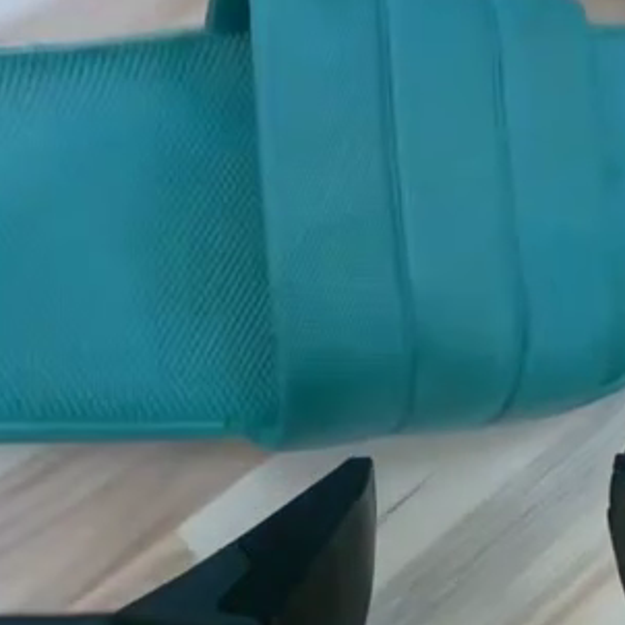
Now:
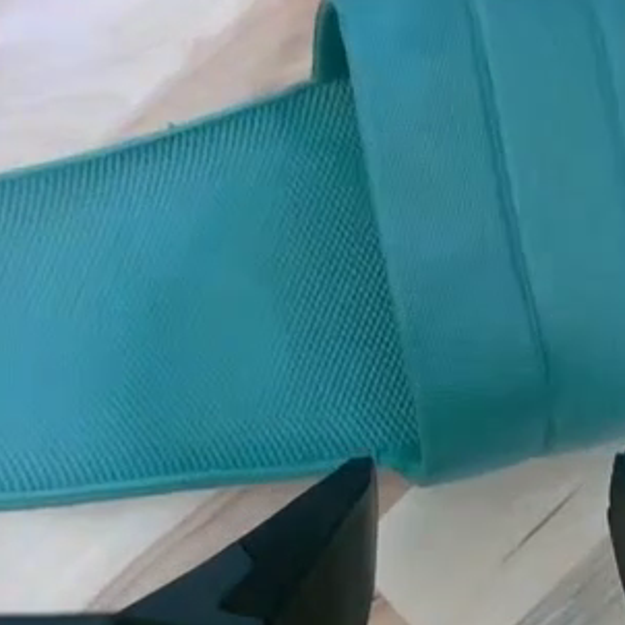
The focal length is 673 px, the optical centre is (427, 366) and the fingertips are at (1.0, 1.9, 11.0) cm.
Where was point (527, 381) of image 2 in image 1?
[394, 360]
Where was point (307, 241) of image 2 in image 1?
[177, 193]
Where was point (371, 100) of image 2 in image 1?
[269, 61]
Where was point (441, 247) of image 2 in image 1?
[325, 214]
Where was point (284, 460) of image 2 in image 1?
[124, 417]
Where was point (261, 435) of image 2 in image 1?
[101, 388]
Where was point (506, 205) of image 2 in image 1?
[393, 189]
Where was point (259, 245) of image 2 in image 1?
[124, 188]
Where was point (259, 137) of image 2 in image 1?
[138, 78]
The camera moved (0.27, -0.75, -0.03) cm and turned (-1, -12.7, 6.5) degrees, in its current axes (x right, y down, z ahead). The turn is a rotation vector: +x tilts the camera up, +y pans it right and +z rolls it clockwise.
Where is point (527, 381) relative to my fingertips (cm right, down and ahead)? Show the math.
In image 1: (394, 360)
Lens distortion: small
Corrected for the turn = (394, 360) rotated by (1, 12.7, -6.5) degrees = (543, 343)
Shift in y = 343 - 381 = -38 px
Pixels from centre = 343 - 366 = -23 px
Depth = (focal length * move down - pixels from centre * move ahead) / shift = (673 * (-0.75) - (-23) * (-0.03)) / (-38) = (-504.75 - 0.69) / (-38) = -505.44 / (-38) = 13.3 cm
Right of the camera = (x - centre x) * depth / focal length = (527 - 427) * 13.3 / 673 = 2.0 cm
Down from the camera = (y - centre y) * depth / focal length = (381 - 366) * 13.3 / 673 = 0.3 cm
Offset = (right, down, depth) - fingertips = (2.0, 0.3, 13.3) - (1.0, 1.9, 11.0) = (1.0, -1.6, 2.3) cm
Would closing now pinch that exact spot? no
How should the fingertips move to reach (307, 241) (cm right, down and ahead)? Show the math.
In image 1: (177, 193)
Lens distortion: small
Corrected for the turn = (177, 193) rotated by (1, 12.7, -6.5) degrees = (318, 210)
Shift in y = 210 - 241 = -31 px
Pixels from centre = 210 - 366 = -156 px
Depth = (focal length * move down - pixels from centre * move ahead) / shift = (673 * (-0.75) - (-156) * (-0.03)) / (-31) = (-504.75 - 4.68) / (-31) = -509.43 / (-31) = 16.4 cm
Right of the camera = (x - centre x) * depth / focal length = (307 - 427) * 16.4 / 673 = -2.9 cm
Down from the camera = (y - centre y) * depth / focal length = (241 - 366) * 16.4 / 673 = -3.0 cm
Offset = (right, down, depth) - fingertips = (-2.9, -3.0, 16.4) - (1.0, 1.9, 11.0) = (-3.9, -4.9, 5.4) cm
Would closing now pinch that exact spot? no
